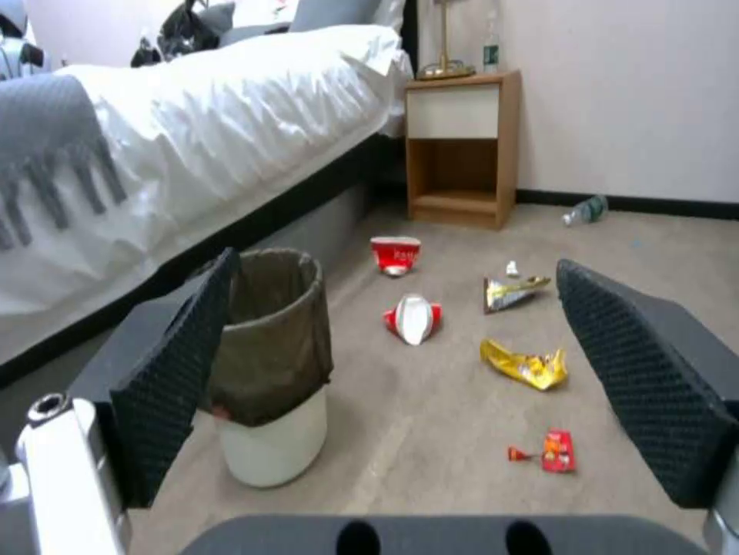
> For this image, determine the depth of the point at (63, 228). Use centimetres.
61.2 cm
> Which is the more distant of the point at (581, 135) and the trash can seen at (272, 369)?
the point at (581, 135)
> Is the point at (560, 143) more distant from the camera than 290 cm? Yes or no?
no
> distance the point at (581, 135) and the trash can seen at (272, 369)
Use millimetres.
1433 mm
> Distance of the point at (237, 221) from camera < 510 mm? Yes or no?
no
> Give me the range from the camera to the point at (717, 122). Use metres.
1.262 m
